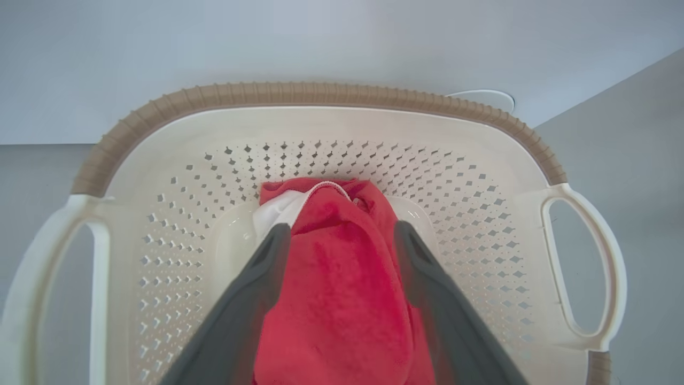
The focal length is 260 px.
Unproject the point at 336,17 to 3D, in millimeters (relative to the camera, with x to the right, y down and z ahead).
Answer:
(-2, -75, 113)

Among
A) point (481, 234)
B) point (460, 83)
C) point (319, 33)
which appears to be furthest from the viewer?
point (481, 234)

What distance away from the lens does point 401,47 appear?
13.4 centimetres

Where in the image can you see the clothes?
[337, 277]

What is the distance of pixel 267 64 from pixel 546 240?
20.8 cm

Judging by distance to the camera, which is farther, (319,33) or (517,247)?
(517,247)

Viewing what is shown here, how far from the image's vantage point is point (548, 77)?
0.17 metres

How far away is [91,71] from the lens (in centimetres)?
12.4

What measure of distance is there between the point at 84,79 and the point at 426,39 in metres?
0.18

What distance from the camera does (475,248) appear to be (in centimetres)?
22.5

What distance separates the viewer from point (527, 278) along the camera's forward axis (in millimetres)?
188

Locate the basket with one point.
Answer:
(300,94)

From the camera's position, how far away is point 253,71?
139 mm

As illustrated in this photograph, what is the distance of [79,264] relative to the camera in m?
0.25

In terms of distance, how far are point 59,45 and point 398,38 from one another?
0.15 m

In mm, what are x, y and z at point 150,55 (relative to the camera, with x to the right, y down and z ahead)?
(-90, -63, 119)

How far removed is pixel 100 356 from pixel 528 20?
0.29m

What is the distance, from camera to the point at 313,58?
135 mm

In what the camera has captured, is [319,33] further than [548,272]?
No
